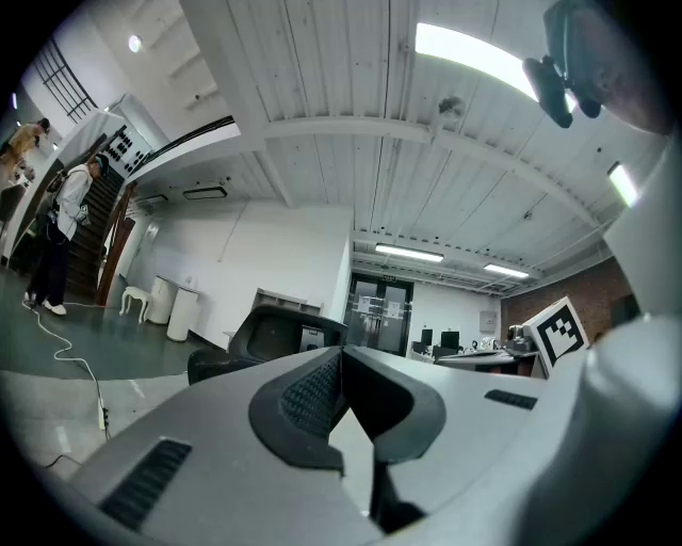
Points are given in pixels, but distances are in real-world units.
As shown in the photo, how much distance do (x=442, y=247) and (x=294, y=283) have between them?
9.447 ft

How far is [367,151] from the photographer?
152.6 cm

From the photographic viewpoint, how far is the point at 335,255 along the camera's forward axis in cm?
213.9

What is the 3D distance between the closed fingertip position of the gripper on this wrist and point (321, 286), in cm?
191.4

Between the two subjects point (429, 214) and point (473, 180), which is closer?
point (473, 180)

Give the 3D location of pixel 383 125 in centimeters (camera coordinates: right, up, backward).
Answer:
(36.2, 123.2, -106.8)

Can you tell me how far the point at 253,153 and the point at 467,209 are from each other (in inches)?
121.35

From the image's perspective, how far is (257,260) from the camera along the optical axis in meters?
2.151

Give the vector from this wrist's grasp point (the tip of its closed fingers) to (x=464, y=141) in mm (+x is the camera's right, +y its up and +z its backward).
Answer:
(1070, 1178, -853)

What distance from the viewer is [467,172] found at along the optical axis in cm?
140.0

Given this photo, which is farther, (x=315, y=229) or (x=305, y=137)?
(x=315, y=229)

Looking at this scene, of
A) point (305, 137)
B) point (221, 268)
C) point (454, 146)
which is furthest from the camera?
point (221, 268)

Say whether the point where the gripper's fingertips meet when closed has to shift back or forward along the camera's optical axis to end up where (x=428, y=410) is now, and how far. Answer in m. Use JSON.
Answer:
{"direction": "back", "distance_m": 0.055}

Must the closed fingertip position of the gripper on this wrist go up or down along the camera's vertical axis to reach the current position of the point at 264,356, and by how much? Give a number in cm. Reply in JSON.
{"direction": "down", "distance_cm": 16.7}

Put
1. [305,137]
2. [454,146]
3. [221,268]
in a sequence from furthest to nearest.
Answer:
[221,268]
[305,137]
[454,146]

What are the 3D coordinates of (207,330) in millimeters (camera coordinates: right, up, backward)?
(-1898, -859, -1823)

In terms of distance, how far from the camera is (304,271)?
207.6cm

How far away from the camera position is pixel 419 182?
1761mm

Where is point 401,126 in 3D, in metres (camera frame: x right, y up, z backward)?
(0.515, 1.220, -1.045)

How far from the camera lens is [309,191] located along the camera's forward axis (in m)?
2.273

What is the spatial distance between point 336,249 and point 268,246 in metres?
1.003

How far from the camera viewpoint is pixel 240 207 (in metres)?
2.512

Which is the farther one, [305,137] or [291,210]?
[291,210]

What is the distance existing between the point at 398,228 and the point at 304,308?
2117mm

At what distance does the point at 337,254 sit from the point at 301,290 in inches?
26.53

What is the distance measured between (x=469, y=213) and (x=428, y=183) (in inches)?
35.01

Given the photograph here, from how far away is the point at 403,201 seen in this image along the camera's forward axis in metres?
2.132
